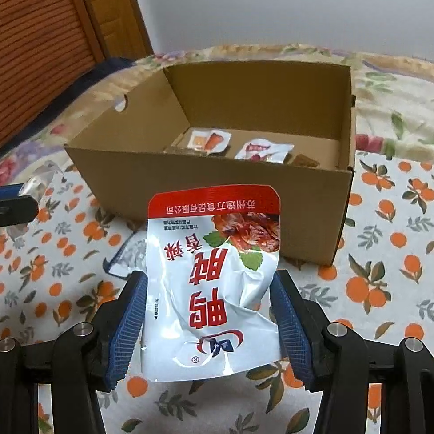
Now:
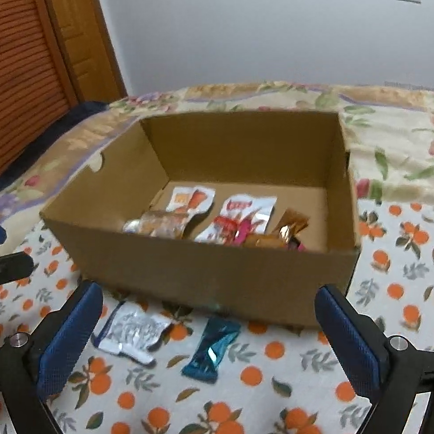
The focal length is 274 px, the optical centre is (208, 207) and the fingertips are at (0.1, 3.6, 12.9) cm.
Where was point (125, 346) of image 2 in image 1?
[134, 270]
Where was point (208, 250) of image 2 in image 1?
[214, 164]
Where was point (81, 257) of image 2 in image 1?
[100, 186]
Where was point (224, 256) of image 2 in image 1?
[228, 169]
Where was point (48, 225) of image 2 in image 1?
[72, 164]
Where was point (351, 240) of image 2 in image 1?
[346, 165]
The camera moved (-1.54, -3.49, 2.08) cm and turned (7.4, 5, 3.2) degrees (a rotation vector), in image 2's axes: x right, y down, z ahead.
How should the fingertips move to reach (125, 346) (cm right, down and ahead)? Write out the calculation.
Match in image 1: (134, 270)
Lens distortion: too large to triangulate
Estimated depth: about 24.0 cm
Right of the camera: about -8.3 cm
Down from the camera: about 14.0 cm
Offset = (right, down, depth) - fingertips = (-8.3, 14.0, 24.0) - (0.1, 3.6, 12.9) = (-8.4, 10.4, 11.1) cm
Would the fingertips close on that exact spot? no
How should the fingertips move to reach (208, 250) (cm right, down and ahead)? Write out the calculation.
Match in image 1: (214, 164)
Lens distortion: small
Without the rotation = (214, 164) rotated by (-7.4, -5, -3.2) degrees = (189, 200)
Parallax in y = 200 - 250 = -50 px
Pixels from centre = 200 - 207 = -7 px
Depth = (focal length * move down - pixels from centre * move ahead) / parallax = (274 * (-3.49) - (-7) * 2.08) / (-50) = (-956.26 - (-14.56)) / (-50) = -941.7 / (-50) = 18.8 cm
Right of the camera = (x - centre x) * depth / focal length = (208 - 208) * 18.8 / 274 = 0.0 cm
Down from the camera = (y - centre y) * depth / focal length = (250 - 207) * 18.8 / 274 = 3.0 cm
Offset = (right, down, depth) - fingertips = (0.0, 3.0, 18.8) - (0.1, 3.6, 12.9) = (-0.1, -0.6, 5.9) cm
Would the fingertips close on that exact spot? no
